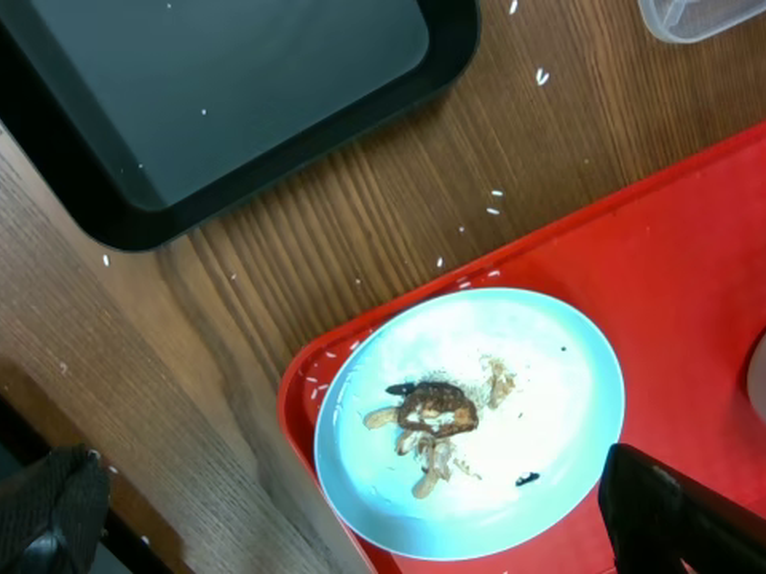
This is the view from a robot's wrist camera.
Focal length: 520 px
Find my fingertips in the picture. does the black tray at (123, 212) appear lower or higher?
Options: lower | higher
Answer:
higher
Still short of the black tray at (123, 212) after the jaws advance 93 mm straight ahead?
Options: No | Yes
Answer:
Yes
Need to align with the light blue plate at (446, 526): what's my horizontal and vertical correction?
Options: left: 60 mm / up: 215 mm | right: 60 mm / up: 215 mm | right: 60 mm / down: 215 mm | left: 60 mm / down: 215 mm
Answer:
right: 60 mm / down: 215 mm
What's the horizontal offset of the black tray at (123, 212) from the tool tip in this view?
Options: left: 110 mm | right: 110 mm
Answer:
left: 110 mm
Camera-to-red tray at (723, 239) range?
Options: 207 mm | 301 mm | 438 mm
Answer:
301 mm
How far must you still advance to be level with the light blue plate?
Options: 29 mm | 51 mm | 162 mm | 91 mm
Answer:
162 mm
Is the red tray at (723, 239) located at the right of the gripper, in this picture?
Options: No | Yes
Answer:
Yes
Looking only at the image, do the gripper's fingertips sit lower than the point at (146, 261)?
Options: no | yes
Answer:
yes
